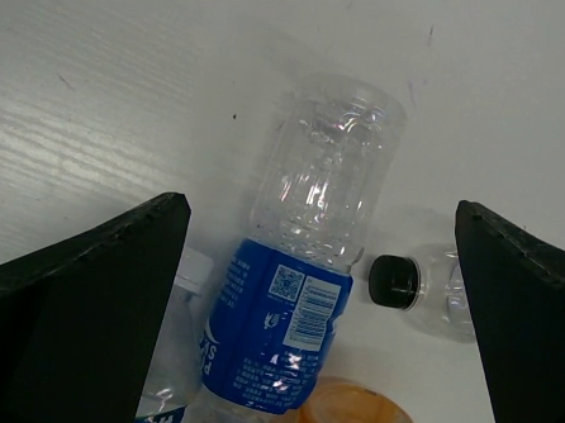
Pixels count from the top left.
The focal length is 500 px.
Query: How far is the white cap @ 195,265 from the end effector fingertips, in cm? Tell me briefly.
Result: Straight-line range from the fingertips to the white cap @ 195,265: 10.4 centimetres.
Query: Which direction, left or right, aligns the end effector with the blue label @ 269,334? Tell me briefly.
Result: Horizontally, the blue label @ 269,334 is offset from the gripper to the left.
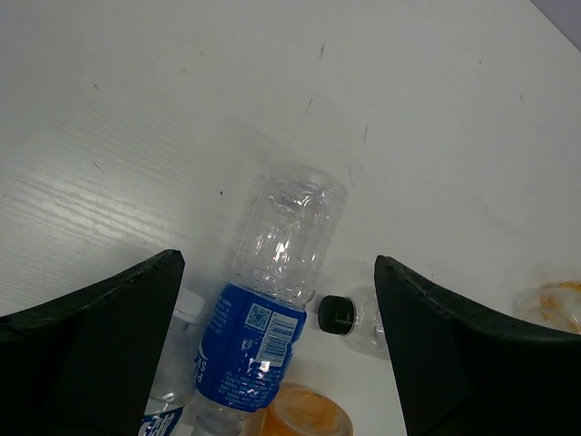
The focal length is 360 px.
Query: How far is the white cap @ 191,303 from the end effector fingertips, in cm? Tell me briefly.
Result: Straight-line range from the fingertips to the white cap @ 191,303: 9.8 centimetres.
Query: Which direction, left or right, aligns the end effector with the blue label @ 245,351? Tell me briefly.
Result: Horizontally, the blue label @ 245,351 is offset from the gripper to the left.
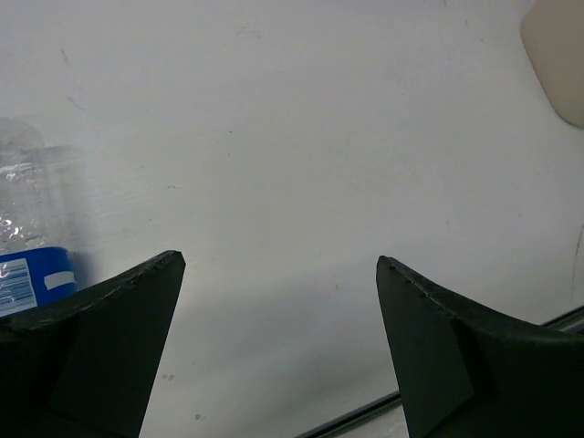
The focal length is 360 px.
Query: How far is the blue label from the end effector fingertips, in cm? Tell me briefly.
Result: Straight-line range from the fingertips to the blue label: 18.0 centimetres.
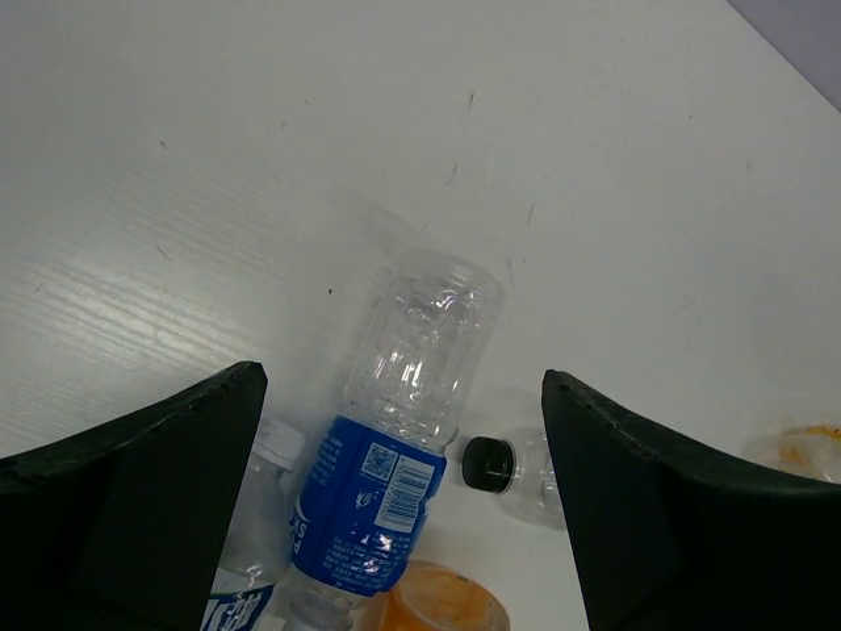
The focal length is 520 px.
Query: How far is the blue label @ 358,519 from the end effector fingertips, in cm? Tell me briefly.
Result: Straight-line range from the fingertips to the blue label @ 358,519: 10.9 centimetres.
